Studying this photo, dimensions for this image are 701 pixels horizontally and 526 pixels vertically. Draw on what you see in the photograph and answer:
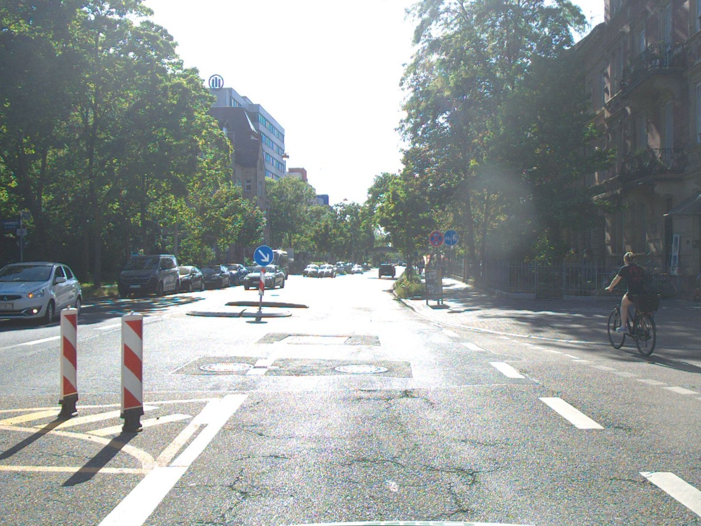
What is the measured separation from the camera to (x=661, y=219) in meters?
27.1

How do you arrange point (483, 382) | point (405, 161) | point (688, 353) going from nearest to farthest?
1. point (483, 382)
2. point (688, 353)
3. point (405, 161)

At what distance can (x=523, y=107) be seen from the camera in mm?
29625

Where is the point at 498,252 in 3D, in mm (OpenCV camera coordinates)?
(6991, -461, 33207)

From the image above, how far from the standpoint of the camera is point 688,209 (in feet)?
74.9

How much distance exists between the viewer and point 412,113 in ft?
143

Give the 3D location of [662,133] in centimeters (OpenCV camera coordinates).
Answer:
(1214, -481, 2700)

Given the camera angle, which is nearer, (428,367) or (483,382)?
(483,382)

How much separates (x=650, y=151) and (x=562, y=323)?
14.3 metres

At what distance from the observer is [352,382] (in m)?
9.14

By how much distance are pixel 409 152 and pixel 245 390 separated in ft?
119

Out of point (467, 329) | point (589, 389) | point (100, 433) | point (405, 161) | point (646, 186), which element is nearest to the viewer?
point (100, 433)

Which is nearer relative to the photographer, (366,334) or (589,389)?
(589,389)

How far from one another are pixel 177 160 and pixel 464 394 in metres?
26.5

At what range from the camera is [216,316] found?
20.0 meters

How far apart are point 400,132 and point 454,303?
22.2m

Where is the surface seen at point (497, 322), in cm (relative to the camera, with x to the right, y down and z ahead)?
(384, 148, 1828)

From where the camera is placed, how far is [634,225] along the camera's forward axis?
3040cm

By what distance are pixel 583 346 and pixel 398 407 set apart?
22.9ft

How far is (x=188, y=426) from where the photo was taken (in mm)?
6639

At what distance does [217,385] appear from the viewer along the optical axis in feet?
29.1

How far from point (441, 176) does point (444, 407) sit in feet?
127

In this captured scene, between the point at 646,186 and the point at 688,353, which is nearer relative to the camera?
the point at 688,353
